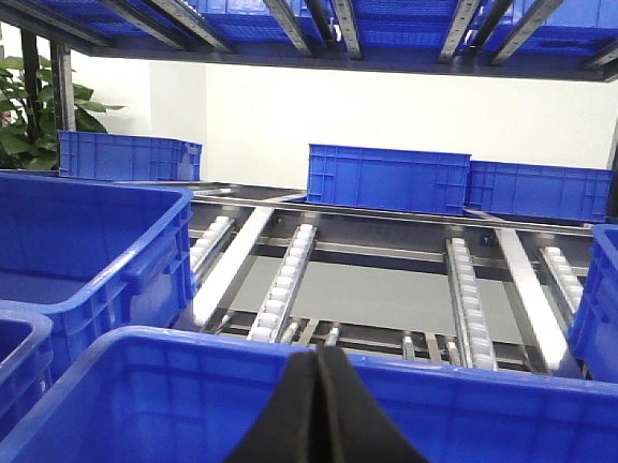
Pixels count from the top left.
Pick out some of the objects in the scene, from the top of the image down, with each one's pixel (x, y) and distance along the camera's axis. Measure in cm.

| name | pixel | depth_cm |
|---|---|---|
| blue plastic bin | [417, 34] | 173.4 |
| blue plastic bin | [83, 154] | 179.9 |
| blue plastic bin | [413, 181] | 142.5 |
| blue plastic bin | [547, 192] | 169.3 |
| metal flow rack | [541, 267] | 100.1 |

